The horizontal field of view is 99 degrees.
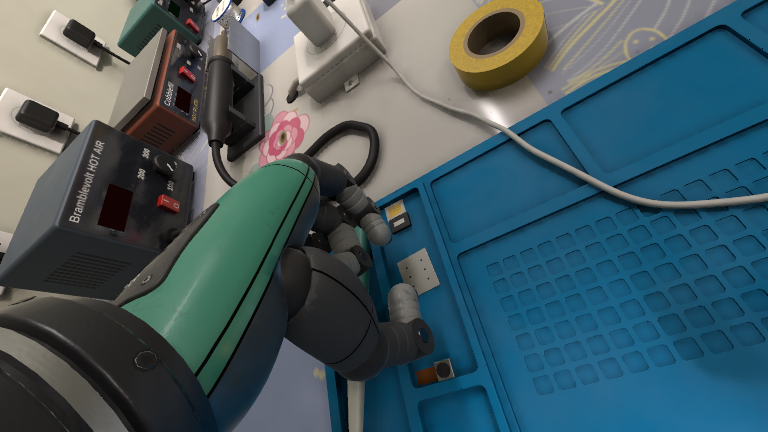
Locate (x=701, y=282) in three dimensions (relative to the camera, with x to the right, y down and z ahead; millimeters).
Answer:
(130, 27, 134)

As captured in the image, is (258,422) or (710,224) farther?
(258,422)

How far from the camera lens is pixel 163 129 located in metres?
0.460

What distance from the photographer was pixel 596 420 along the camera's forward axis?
136 mm

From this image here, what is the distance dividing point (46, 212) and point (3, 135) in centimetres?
30.8

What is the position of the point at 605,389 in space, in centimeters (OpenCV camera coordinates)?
(9.3, 7.3, 13.8)

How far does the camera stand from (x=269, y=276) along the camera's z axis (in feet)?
0.285

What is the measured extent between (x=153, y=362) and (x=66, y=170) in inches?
15.47

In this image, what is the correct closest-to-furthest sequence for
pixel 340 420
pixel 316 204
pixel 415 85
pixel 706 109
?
pixel 316 204
pixel 706 109
pixel 340 420
pixel 415 85

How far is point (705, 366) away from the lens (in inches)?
4.90

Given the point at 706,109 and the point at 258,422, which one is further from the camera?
the point at 258,422

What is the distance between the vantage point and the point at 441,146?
0.232 meters

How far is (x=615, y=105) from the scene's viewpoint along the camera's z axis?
6.93 inches

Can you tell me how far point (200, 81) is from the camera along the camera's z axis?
1.701 ft

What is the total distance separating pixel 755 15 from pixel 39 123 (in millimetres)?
776

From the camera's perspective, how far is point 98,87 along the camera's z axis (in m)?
0.632

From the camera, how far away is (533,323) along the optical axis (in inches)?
6.35

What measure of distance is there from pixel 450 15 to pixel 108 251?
38.7 centimetres

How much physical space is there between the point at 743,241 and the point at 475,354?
120 mm

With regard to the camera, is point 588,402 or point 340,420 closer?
point 588,402

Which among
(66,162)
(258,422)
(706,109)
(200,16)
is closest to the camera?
(706,109)

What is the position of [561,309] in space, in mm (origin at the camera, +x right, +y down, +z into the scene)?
(85, 45, 157)

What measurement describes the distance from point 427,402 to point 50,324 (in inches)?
6.46
